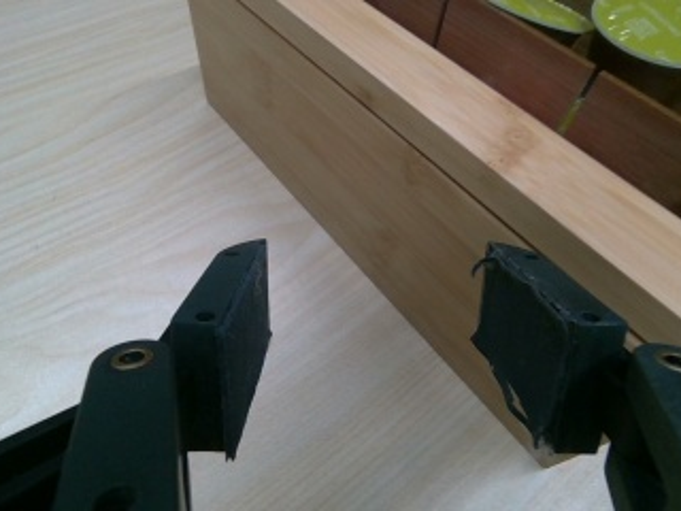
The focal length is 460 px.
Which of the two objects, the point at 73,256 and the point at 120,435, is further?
the point at 73,256

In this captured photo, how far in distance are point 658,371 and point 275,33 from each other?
148 millimetres

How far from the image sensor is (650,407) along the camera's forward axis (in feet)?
0.198

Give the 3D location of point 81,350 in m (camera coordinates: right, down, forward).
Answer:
(-0.094, 0.034, 0.167)

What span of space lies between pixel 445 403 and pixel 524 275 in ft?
0.307

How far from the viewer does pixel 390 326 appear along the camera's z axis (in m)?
0.180

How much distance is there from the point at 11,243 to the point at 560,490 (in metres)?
0.228

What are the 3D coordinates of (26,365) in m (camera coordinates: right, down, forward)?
(-0.111, 0.039, 0.162)

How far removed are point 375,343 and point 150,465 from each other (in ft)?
0.428

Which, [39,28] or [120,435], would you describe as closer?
[120,435]

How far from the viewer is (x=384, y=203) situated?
154mm

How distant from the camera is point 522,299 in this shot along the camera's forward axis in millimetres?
83

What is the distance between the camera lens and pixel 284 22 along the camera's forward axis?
150 millimetres

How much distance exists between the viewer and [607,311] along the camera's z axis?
0.238 feet

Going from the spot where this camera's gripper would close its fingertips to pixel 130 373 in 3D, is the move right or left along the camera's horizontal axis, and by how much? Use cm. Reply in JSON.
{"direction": "left", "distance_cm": 3.8}

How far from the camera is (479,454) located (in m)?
0.155

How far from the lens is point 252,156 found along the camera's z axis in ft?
0.747

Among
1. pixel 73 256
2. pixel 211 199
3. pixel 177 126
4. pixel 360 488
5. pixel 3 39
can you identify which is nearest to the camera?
pixel 360 488

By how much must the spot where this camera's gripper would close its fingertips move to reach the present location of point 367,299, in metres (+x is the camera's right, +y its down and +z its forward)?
(0.002, 0.010, 0.073)

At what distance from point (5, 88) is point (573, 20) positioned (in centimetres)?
28.0

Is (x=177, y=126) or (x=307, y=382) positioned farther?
(x=177, y=126)

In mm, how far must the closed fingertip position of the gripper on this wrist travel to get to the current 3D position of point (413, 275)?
51

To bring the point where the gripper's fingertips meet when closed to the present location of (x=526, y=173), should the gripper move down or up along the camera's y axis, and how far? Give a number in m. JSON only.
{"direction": "up", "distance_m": 0.027}

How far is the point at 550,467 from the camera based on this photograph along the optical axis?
153 millimetres

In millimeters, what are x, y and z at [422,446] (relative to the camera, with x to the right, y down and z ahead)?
(28, 64, 155)

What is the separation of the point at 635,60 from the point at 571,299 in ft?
0.440

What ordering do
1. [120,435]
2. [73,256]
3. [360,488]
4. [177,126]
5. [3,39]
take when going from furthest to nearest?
[3,39], [177,126], [73,256], [360,488], [120,435]
